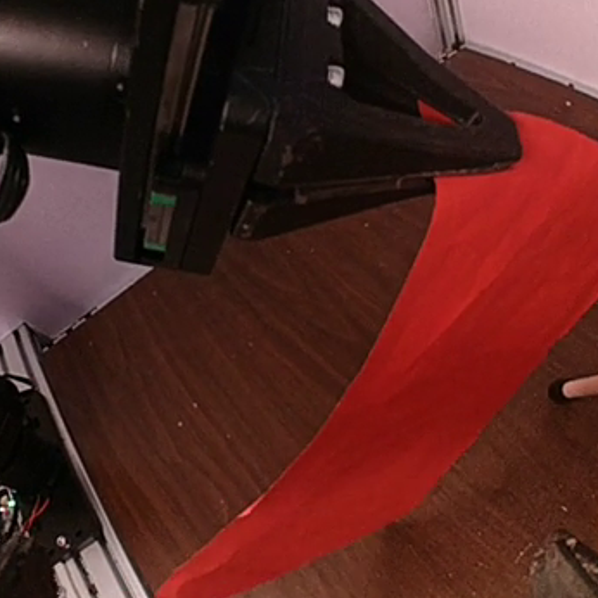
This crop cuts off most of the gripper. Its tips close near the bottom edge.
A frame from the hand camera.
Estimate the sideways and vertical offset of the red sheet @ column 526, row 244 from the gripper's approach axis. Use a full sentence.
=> In gripper coordinates, pointing the fingers straight at the red sheet @ column 526, row 244 calls for a shift of 7.2 cm right and 2.5 cm up.
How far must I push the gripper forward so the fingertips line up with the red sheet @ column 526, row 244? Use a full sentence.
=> Counting only the direction the gripper points, the red sheet @ column 526, row 244 is ahead of the jaw tips by 9.1 cm.
